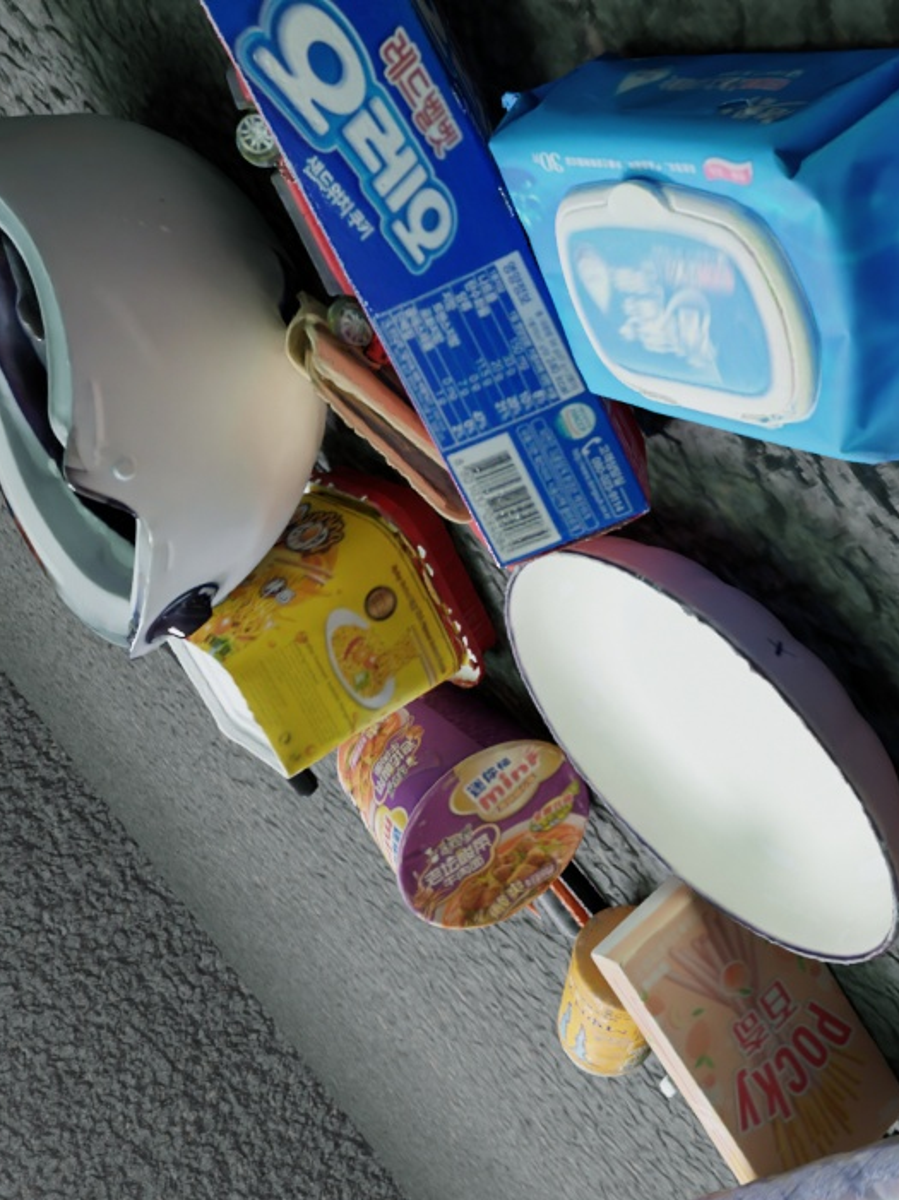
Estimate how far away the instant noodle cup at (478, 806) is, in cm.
81.0
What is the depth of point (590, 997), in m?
0.838
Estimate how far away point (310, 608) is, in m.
0.706
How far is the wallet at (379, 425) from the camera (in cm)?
59.1
